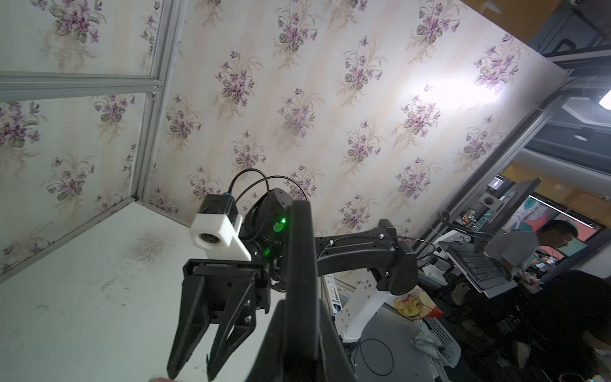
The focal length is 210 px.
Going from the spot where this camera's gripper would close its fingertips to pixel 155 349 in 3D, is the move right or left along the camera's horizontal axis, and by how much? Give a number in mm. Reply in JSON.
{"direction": "left", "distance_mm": 323}

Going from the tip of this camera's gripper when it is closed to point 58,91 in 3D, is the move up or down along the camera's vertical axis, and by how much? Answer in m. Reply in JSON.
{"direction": "up", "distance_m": 0.222}

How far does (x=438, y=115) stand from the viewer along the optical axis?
67.1cm

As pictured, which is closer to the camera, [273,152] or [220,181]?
[273,152]

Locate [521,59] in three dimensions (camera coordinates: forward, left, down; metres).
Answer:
(0.595, -0.611, -0.337)

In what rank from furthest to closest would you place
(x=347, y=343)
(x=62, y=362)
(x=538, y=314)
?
(x=538, y=314) → (x=347, y=343) → (x=62, y=362)

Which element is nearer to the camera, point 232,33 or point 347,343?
point 347,343

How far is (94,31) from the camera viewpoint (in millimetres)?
458

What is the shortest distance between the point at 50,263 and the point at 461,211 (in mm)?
1179

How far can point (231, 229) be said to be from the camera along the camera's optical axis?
0.747ft

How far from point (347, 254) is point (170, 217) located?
2.278 feet

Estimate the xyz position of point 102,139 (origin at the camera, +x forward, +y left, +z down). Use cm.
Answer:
(59.2, 55.0, -12.7)

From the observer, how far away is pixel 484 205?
0.714 m

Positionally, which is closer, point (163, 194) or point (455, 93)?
point (455, 93)

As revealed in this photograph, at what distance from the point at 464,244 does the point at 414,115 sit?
0.468 metres

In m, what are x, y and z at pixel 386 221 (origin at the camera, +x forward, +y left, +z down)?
(0.479, -0.189, 0.069)

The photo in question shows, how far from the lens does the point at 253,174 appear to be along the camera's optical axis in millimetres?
784

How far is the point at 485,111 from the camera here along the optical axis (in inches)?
25.76

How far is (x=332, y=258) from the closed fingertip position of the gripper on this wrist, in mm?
310

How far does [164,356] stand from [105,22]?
2.286 ft

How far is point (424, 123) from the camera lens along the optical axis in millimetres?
685

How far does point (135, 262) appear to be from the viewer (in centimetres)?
60.0

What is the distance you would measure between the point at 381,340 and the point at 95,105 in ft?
3.652

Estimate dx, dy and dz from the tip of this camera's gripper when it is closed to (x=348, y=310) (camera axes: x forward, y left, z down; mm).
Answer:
(470, -124, 250)

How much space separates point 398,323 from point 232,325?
0.936 metres

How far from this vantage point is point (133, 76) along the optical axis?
1.857 ft

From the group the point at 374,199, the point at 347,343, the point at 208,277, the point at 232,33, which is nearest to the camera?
the point at 208,277
